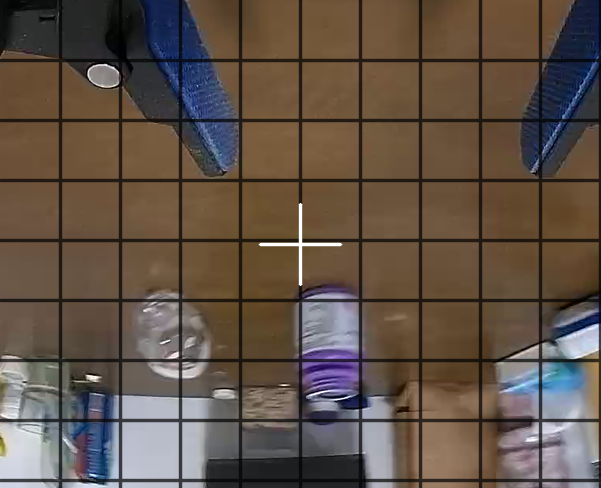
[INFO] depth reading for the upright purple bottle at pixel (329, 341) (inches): 16.9
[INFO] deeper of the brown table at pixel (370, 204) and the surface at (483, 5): brown table at pixel (370, 204)
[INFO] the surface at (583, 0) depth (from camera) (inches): 2.7
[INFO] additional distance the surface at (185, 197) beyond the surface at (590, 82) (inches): 10.4
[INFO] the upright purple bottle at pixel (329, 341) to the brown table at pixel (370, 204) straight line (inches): 5.6
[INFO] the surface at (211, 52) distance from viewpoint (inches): 9.2
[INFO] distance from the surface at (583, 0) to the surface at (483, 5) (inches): 6.3
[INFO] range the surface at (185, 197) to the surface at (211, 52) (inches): 4.9
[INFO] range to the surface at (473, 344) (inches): 24.7
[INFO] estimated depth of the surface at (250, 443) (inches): 28.0
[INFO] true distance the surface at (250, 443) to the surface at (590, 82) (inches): 29.0
